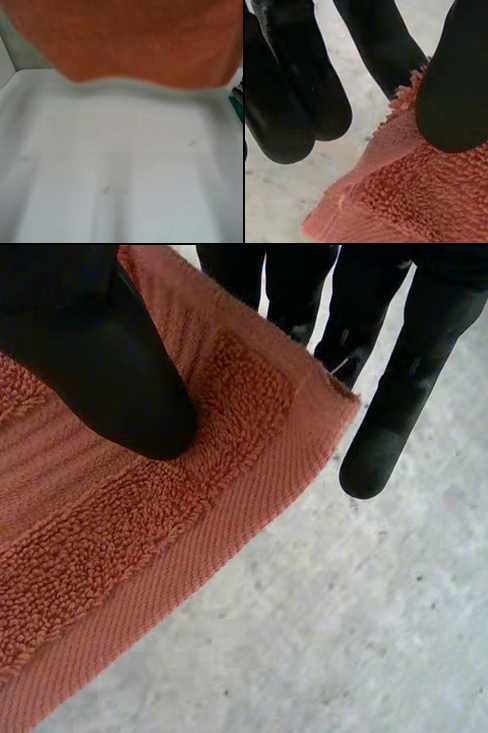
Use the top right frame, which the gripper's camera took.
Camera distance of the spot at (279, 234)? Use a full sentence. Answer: The image puts the spot at (279, 234) at a depth of 56 centimeters.
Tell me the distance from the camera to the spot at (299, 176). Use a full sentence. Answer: The camera sees the spot at (299, 176) at a depth of 59 centimeters.
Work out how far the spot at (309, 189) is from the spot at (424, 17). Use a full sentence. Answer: Measured point to point, the spot at (309, 189) and the spot at (424, 17) are 28 centimeters apart.
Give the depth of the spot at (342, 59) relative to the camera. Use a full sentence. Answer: Measured from the camera, the spot at (342, 59) is 66 centimeters away.
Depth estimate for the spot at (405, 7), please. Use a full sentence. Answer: The distance from the camera to the spot at (405, 7) comes out to 65 centimeters.
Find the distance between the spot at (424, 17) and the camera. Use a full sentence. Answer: From the viewpoint of this photo, the spot at (424, 17) is 63 centimeters away.
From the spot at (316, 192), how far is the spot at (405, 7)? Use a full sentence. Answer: Measured in 3D, the distance from the spot at (316, 192) to the spot at (405, 7) is 29 centimeters.
